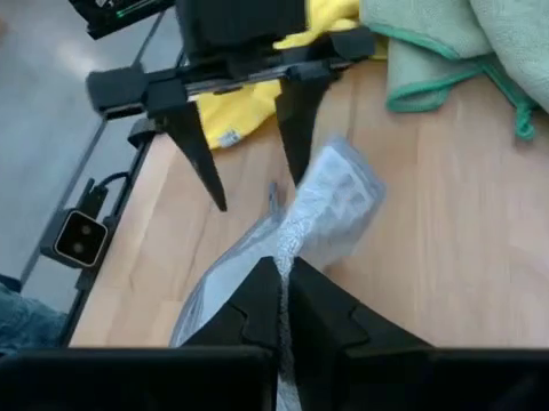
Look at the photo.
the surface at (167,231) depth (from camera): 0.332 meters
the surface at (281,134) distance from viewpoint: 0.271 meters
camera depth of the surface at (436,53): 0.271 meters
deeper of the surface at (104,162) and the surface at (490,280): The surface at (104,162)
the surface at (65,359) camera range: 0.033 meters
